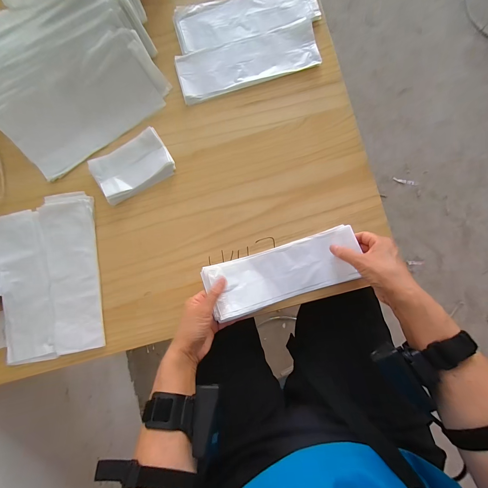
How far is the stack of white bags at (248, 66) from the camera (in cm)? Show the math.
Opposite edges: (179, 82), (316, 42)
True size ≈ 25.3 cm
Apparent size = √((316 - 179)² + (82 - 42)²) = 143 px
Focal length ≈ 250 px
Depth = focal length × true size / apparent size = 250 × 25.3 / 143 = 44.2 cm
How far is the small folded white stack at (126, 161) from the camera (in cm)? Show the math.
Opposite edges: (98, 185), (166, 147)
True size ≈ 13.5 cm
Apparent size = √((166 - 98)² + (185 - 147)²) = 78 px
Depth = focal length × true size / apparent size = 250 × 13.5 / 78 = 43.3 cm
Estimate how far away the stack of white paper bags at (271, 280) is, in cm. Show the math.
Opposite edges: (205, 290), (359, 244)
True size ≈ 25.7 cm
Apparent size = √((359 - 205)² + (290 - 244)²) = 161 px
Depth = focal length × true size / apparent size = 250 × 25.7 / 161 = 39.9 cm
